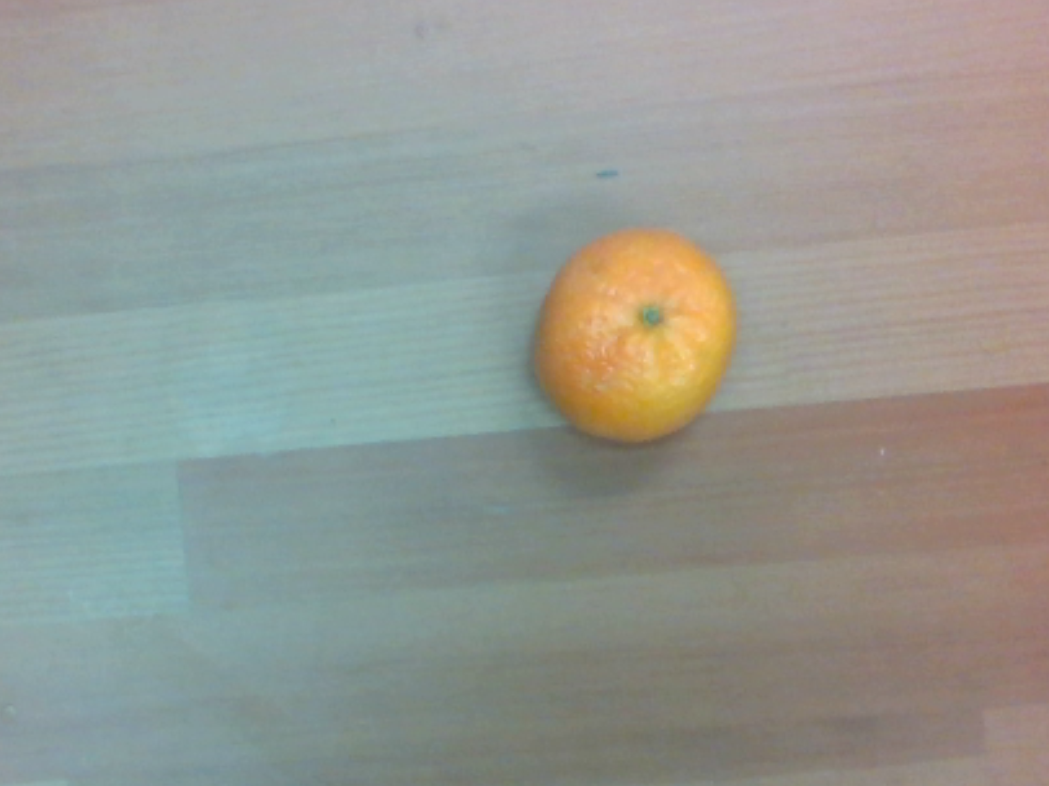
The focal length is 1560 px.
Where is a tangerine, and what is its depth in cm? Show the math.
Position in the image: (634, 337)
Edge pixels: (635, 231), (635, 443)
Span in pixels = 443 - 231 = 212 px
Real span ≈ 5.4 cm
Depth = focal length × real span / span in pixels = 1560 × 5.4 / 212 = 39.7 cm
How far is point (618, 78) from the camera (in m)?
0.44
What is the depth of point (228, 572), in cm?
43.6
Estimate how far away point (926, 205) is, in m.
0.43
